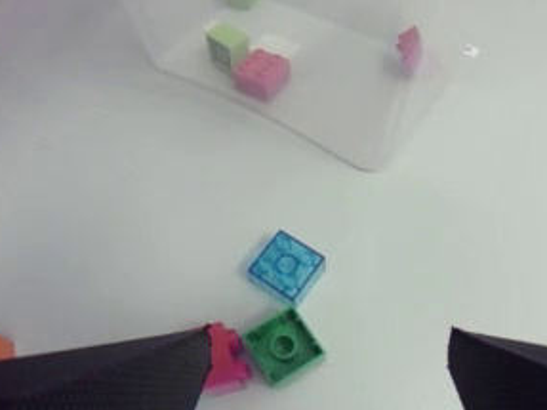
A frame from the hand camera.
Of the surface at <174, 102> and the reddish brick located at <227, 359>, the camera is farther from the surface at <174, 102>.
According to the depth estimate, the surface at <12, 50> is 0.428 meters from the camera.
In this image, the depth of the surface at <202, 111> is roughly 0.329 meters.
